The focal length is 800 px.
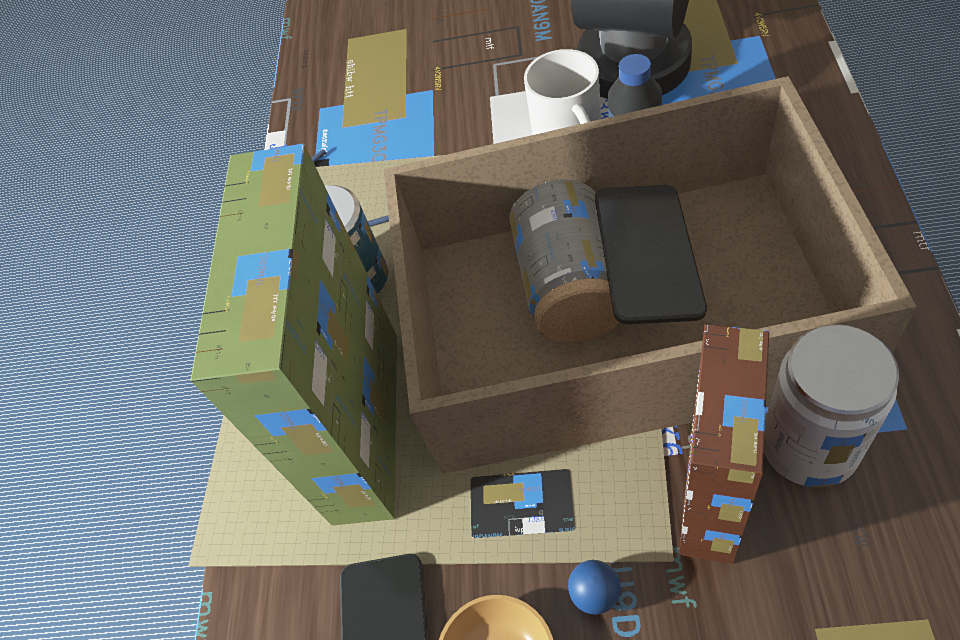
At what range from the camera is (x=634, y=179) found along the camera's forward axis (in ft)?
2.62

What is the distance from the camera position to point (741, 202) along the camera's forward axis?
0.81m

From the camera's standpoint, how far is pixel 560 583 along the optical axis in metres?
0.64

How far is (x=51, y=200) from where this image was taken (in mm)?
2050

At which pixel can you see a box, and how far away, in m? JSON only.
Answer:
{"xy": [725, 441], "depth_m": 0.485}

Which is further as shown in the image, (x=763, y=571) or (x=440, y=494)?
(x=440, y=494)

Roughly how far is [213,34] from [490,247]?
1851 mm

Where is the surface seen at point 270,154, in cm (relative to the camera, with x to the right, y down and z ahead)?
(-14.9, -11.8, 57.1)

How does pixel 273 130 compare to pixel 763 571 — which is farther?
pixel 273 130

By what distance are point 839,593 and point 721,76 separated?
0.58m

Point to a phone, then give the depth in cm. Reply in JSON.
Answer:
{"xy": [648, 255], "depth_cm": 69.5}

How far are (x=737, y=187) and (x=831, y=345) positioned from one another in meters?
0.30

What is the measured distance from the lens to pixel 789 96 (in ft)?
2.35

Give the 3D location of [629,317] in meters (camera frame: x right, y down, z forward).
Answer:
(0.122, -0.002, 0.655)

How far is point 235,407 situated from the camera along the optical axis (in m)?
0.51

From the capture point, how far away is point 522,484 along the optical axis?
2.250 ft

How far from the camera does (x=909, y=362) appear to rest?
69.0 cm

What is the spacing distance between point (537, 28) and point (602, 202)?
1.253 feet

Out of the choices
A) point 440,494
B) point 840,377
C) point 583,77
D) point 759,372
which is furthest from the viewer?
point 583,77
